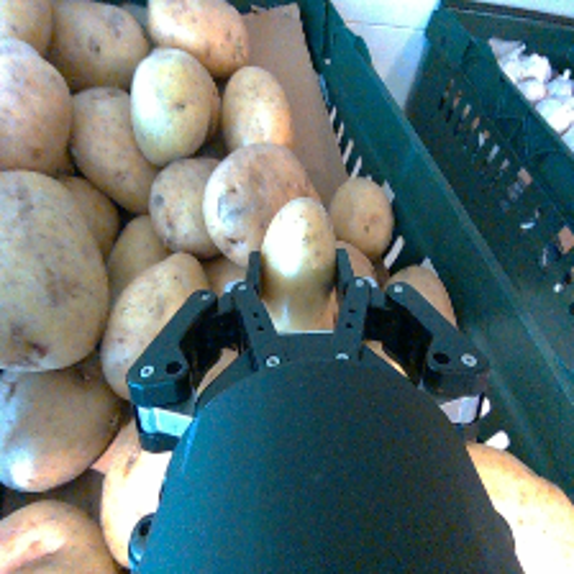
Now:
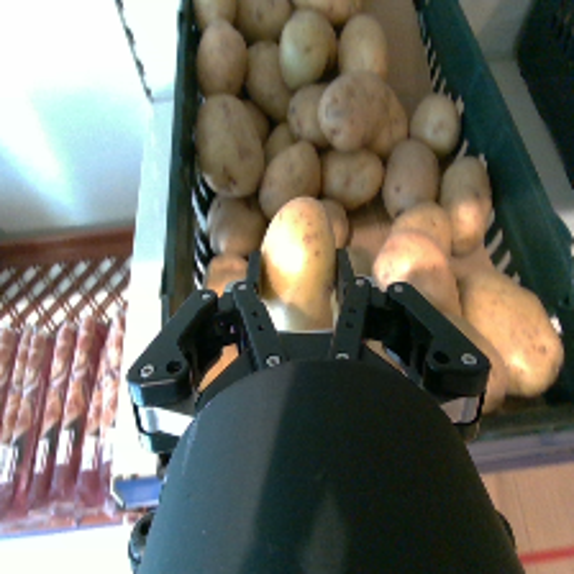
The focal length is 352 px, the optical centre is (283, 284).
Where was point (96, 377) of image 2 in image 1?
out of view
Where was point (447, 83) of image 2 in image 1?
[362, 163]
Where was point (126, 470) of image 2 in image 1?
out of view
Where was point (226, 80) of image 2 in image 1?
[28, 146]
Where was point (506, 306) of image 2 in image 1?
[542, 528]
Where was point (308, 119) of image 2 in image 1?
[186, 215]
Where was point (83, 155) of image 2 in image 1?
out of view
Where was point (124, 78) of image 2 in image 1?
out of view
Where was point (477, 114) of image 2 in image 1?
[417, 207]
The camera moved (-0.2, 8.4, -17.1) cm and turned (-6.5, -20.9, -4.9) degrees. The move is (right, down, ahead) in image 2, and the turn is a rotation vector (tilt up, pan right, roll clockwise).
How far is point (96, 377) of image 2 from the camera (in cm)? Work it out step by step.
Match in image 1: out of view, so can't triangulate
Estimated depth ≈ 63.4 cm
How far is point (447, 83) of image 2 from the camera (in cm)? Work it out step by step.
Match in image 1: (362, 163)
Lens distortion: too large to triangulate
Estimated depth ≈ 47.5 cm
